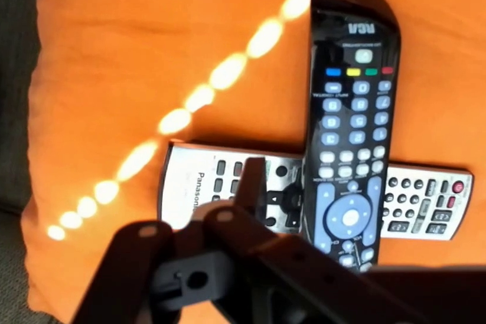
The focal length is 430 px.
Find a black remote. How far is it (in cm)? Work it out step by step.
Pixel: (354, 23)
Edges: (307, 125), (391, 129)
Size in pixels = √((391 - 307)² + (129 - 125)²) = 84 px
Physical size ≈ 3.9 cm
Depth = focal length · physical size / size in pixels = 430 · 3.9 / 84 = 20.0 cm
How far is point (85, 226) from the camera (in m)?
0.26
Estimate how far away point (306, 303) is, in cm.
8.0
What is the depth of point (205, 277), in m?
0.11
